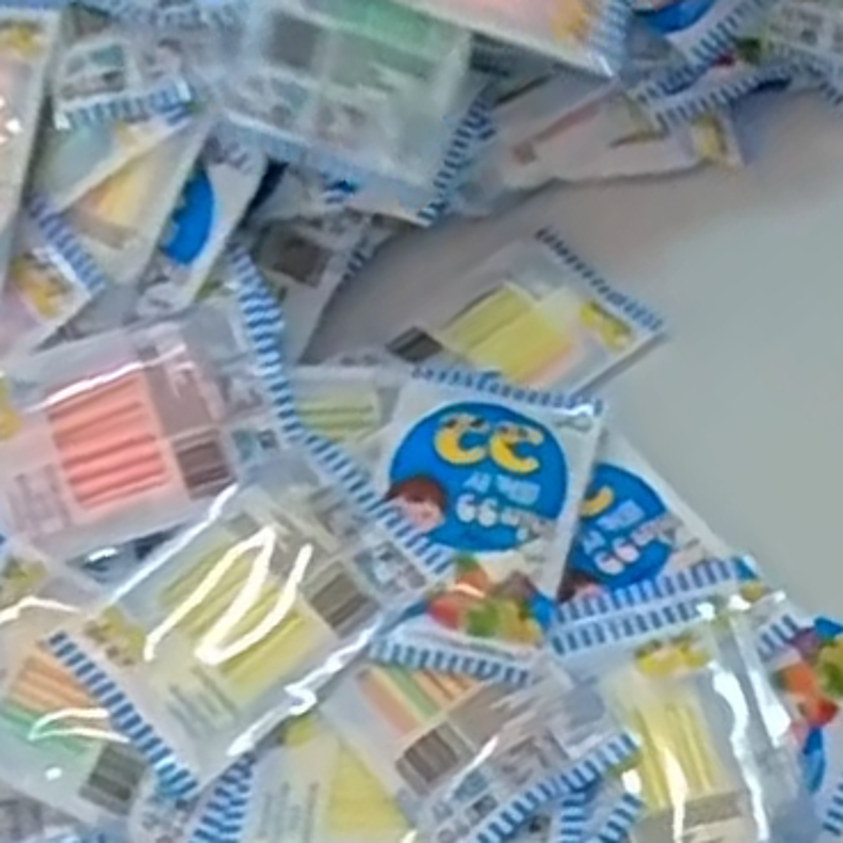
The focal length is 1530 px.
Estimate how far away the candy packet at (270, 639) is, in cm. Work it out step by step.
Endpoints: (124, 736), (394, 510)
Physical size: about 10.4 cm
Apparent size = sqrt((394 - 124)^2 + (736 - 510)^2) = 352 px
Depth = focal length * physical size / apparent size = 1530 * 10.4 / 352 = 45.2 cm
